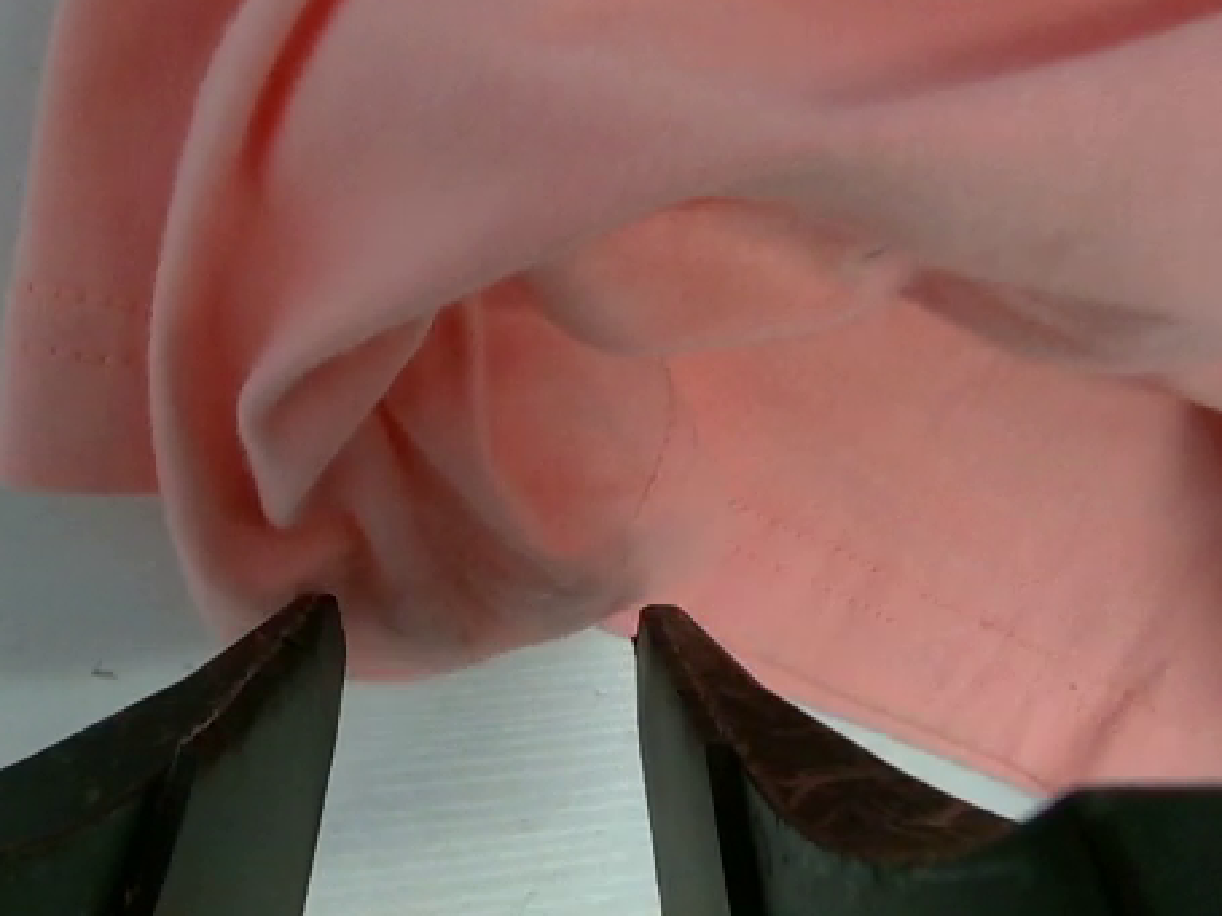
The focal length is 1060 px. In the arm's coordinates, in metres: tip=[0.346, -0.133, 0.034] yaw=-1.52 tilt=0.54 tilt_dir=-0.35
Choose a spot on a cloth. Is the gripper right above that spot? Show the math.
Cloth: at (444, 108)
Spot straight below the gripper: (480, 616)
Gap right in the image ≈ -0.009 m
Gap up in the image ≈ 0.070 m
Image right, in the arm's axes = (cos(yaw), sin(yaw)) = (cos(-1.52), sin(-1.52)) = (0.051, -0.999)
Image up, in the arm's axes = (-sin(yaw), cos(yaw)) = (0.999, 0.051)
Move = gap right × image right + gap up × image up = -0.009 × (0.051, -0.999) + 0.070 × (0.999, 0.051) = (0.069, 0.013) m
New position = tip + move = (0.346, -0.133) + (0.069, 0.013) = (0.415, -0.120) m
Distance to move = √(0.069² + 0.013²) = 0.070 m
Lined up (within 0.02 m)? 0.070 ≥ 0.02, so no
